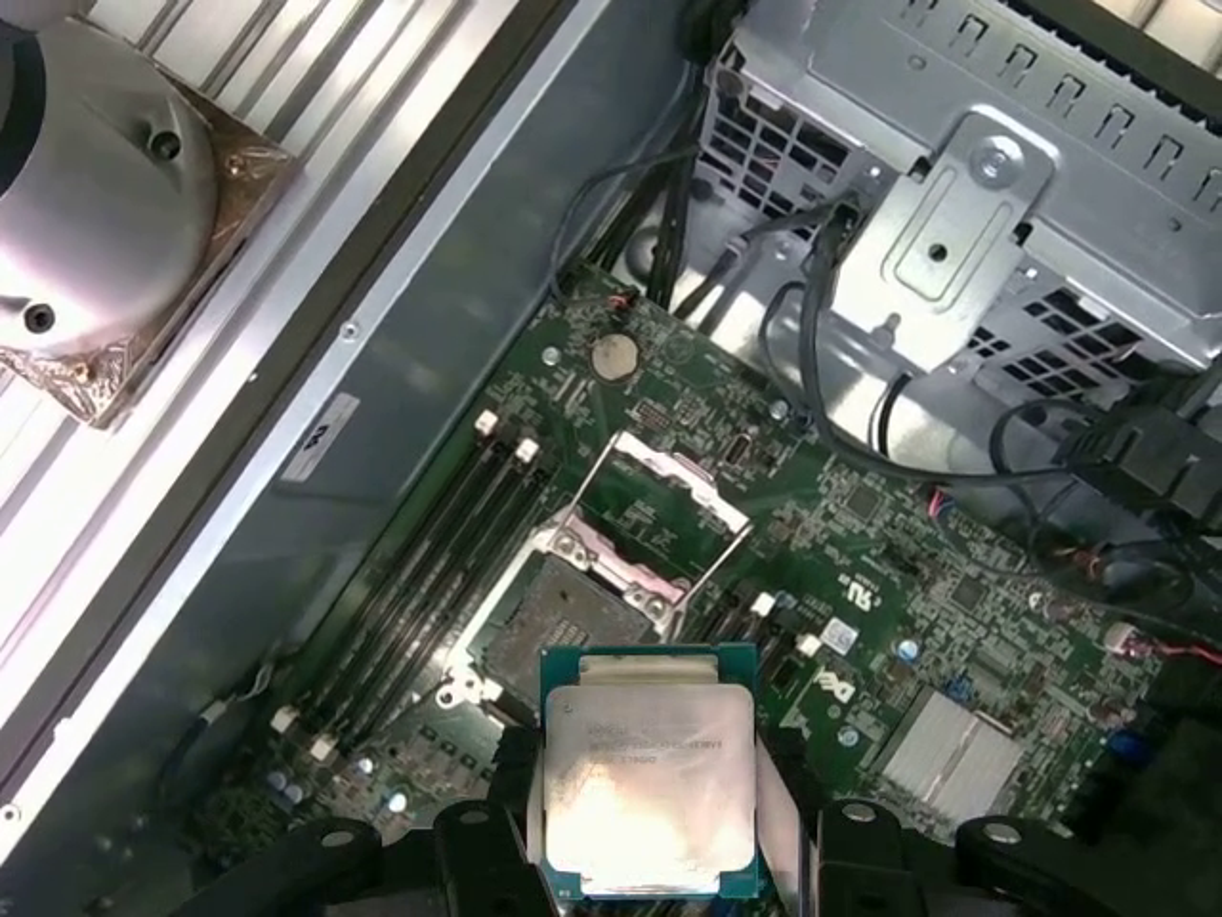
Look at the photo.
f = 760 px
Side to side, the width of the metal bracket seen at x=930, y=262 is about five centimetres.
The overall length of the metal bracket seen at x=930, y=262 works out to eight centimetres.
